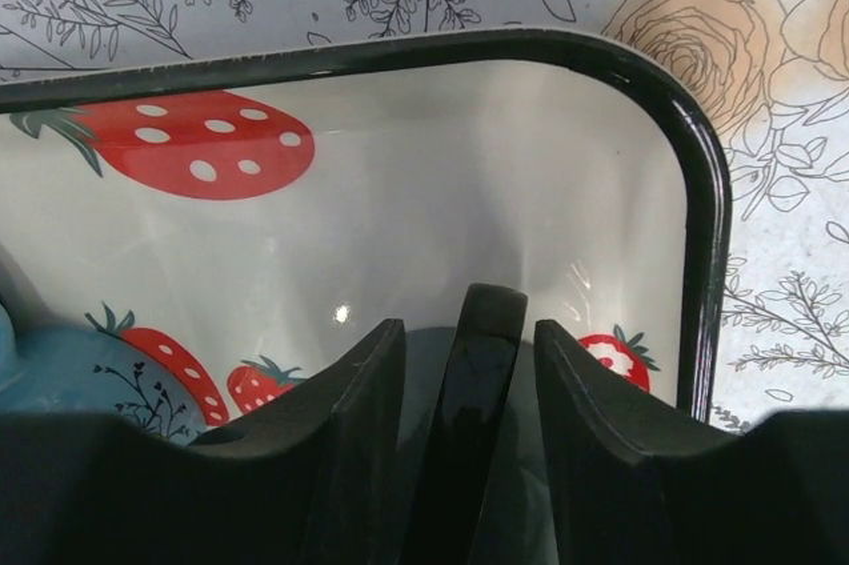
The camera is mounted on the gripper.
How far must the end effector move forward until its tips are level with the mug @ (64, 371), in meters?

0.011 m

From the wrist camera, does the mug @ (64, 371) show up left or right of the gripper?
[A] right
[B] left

B

